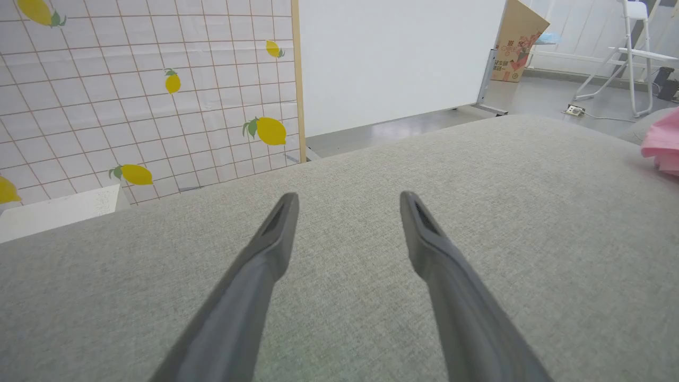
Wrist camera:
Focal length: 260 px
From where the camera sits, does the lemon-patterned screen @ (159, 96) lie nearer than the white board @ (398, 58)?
yes
